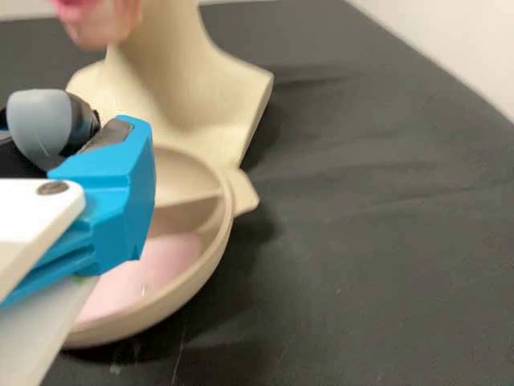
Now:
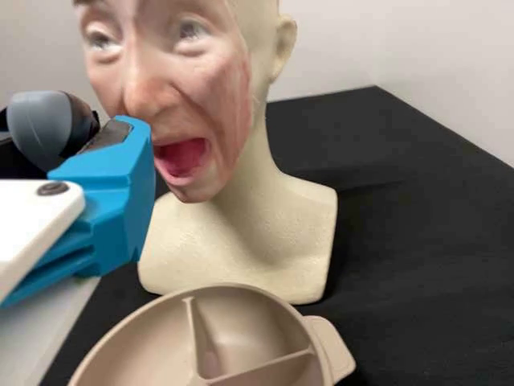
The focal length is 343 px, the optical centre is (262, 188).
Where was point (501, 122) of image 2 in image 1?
[446, 22]
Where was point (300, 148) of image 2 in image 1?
[250, 46]
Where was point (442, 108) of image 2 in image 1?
[397, 12]
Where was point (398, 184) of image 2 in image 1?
[339, 81]
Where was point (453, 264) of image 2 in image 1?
[369, 145]
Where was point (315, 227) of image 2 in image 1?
[239, 99]
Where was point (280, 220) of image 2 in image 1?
[202, 88]
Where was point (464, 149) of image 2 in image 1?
[409, 53]
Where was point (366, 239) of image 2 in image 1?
[296, 125]
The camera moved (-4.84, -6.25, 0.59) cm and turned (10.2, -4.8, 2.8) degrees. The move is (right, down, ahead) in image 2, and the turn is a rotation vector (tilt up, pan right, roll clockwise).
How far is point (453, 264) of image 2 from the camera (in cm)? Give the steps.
Match in image 1: (369, 145)
Lens distortion: small
Without the rotation = (369, 145) rotated by (-10.2, 4.8, -2.8) degrees = (400, 200)
Shift in y = 200 - 264 = -64 px
Pixels from centre = 200 - 188 = 12 px
Depth = (focal length × move down - pixels from centre × move ahead) / shift = (343 × (-6.25) - 12 × 0.59) / (-64) = (-2143.75 - 7.08) / (-64) = -2150.83 / (-64) = 33.6 cm
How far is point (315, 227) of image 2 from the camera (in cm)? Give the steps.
Match in image 1: (239, 99)
Lens distortion: small
Without the rotation = (239, 99) rotated by (-10.2, 4.8, -2.8) degrees = (265, 163)
Shift in y = 163 - 227 = -64 px
Pixels from centre = 163 - 188 = -25 px
Depth = (focal length × move down - pixels from centre × move ahead) / shift = (343 × (-6.25) - (-25) × 0.59) / (-64) = (-2143.75 - (-14.75)) / (-64) = -2129 / (-64) = 33.3 cm
